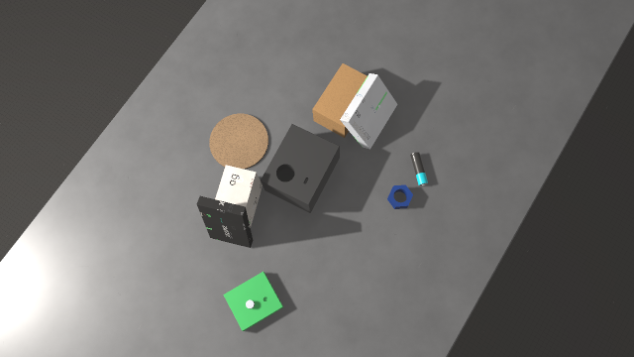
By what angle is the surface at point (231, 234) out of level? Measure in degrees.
about 77 degrees
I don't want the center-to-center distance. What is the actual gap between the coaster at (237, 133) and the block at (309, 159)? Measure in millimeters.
about 28 millimeters
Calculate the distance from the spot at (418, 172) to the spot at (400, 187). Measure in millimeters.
about 38 millimeters
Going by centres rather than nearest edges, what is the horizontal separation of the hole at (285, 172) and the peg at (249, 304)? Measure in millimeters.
about 188 millimeters
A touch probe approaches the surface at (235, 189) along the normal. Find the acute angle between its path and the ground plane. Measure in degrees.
about 90 degrees
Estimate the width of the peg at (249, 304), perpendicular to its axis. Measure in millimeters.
about 12 millimeters
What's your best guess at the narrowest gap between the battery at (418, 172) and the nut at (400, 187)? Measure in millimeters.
about 18 millimeters
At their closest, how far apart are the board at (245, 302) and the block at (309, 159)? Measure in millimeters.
about 108 millimeters
